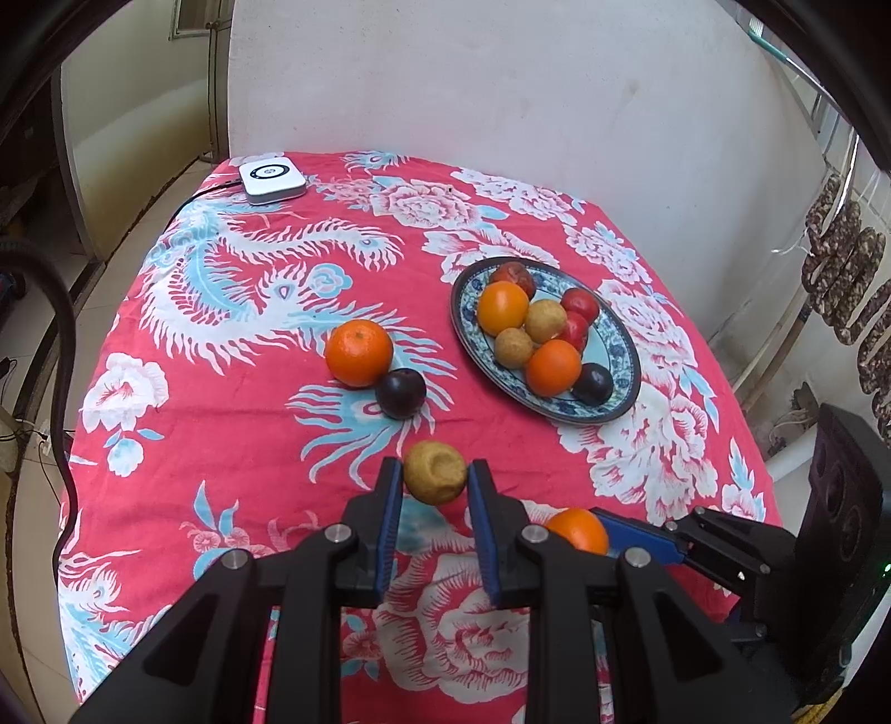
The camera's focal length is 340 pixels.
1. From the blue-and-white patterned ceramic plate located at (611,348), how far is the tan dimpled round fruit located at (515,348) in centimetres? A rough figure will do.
11
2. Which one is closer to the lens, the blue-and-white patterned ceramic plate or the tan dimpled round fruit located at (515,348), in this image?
tan dimpled round fruit
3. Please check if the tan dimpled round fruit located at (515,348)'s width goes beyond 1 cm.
Yes.
